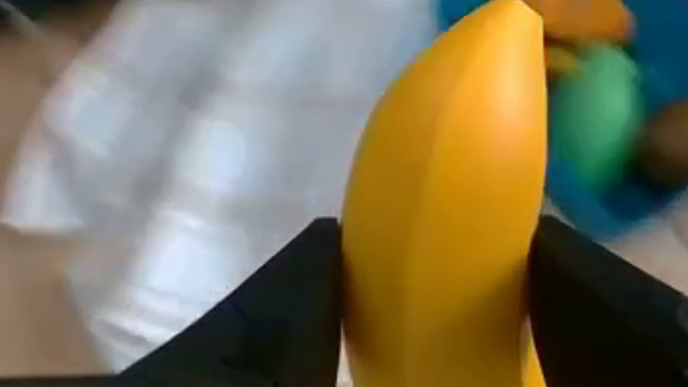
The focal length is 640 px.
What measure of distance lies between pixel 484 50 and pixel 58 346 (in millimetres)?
381

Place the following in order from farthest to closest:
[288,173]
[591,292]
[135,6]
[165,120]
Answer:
[135,6], [165,120], [288,173], [591,292]

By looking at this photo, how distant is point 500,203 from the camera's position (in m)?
0.087

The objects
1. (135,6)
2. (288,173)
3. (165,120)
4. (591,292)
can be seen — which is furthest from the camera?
(135,6)

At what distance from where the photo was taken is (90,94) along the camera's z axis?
0.453 meters

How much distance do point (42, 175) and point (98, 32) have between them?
0.122m

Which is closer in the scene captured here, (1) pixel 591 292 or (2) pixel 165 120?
(1) pixel 591 292

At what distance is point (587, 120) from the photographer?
36.1 cm

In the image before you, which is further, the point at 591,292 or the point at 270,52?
the point at 270,52

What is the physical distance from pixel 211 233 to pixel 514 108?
32.1 cm

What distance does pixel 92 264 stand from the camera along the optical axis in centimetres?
37.5

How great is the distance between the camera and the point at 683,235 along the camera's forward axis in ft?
1.214

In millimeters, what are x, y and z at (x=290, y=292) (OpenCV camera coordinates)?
(-6, 12, 79)

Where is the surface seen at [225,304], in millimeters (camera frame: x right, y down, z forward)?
(-14, 13, 76)

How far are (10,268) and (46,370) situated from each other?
7.2cm

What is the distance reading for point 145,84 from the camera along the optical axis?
0.451 metres

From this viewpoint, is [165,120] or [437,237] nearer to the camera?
[437,237]

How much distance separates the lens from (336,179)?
0.381 meters

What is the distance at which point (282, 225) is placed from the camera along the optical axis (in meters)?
0.382

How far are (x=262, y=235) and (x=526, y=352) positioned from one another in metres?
0.292

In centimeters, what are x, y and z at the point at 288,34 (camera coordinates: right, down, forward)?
(-3.7, -10.6, 42.2)

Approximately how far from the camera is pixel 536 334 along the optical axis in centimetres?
9.7

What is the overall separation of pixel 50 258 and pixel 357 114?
216 millimetres
